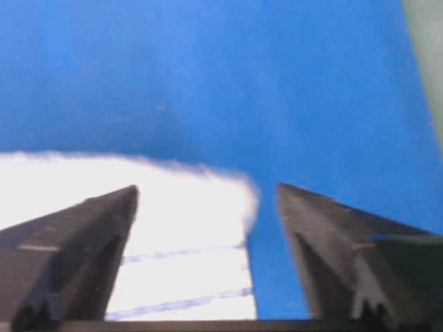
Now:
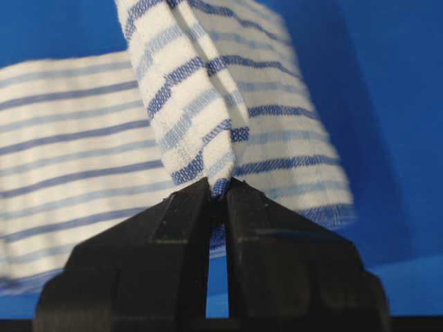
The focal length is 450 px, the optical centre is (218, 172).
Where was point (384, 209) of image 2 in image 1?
out of view
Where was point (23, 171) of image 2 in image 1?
out of view
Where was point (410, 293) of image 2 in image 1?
out of view
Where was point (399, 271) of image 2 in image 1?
out of view
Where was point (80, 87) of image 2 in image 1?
out of view
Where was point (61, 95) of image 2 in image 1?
out of view
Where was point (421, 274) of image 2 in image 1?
out of view
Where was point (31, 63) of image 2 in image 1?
out of view
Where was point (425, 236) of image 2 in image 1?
out of view
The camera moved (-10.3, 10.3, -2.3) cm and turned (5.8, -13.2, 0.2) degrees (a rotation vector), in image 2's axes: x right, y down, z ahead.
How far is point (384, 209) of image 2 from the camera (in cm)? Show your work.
In image 1: out of view, so can't triangulate
Estimated depth: about 24.2 cm
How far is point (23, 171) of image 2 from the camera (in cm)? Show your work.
In image 1: out of view, so can't triangulate
Estimated depth: about 25.8 cm
